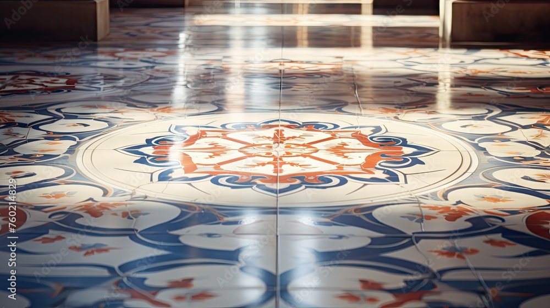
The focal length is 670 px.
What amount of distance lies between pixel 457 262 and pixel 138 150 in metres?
1.36

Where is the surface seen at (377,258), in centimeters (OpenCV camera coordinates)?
(24, 25, 158)

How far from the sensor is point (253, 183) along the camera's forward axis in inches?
83.5

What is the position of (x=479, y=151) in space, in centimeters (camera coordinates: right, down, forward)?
(77, -1, 252)

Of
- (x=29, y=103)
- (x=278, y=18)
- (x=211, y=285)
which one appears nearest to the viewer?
(x=211, y=285)

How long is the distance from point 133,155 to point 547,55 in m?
3.79

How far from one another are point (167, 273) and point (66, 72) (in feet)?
10.00

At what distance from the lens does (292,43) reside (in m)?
5.76

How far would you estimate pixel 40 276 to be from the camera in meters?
1.47

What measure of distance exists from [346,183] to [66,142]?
116 centimetres

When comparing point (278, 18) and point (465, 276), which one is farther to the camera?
point (278, 18)

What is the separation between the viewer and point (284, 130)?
2832 mm

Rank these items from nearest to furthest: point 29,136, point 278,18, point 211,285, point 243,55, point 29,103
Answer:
point 211,285 → point 29,136 → point 29,103 → point 243,55 → point 278,18

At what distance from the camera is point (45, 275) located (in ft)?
4.85

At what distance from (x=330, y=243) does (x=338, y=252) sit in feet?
0.18

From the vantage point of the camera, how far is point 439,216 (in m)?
1.84

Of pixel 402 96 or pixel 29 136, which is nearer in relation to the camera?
pixel 29 136

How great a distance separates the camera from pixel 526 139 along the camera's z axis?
2703 mm

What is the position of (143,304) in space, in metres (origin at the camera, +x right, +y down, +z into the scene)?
(-0.27, 0.31, 1.36)

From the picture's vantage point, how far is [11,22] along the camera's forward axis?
5898mm

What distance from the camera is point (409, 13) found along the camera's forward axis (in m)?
8.68

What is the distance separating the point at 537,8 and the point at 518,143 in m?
3.62

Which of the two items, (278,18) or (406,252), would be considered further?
(278,18)
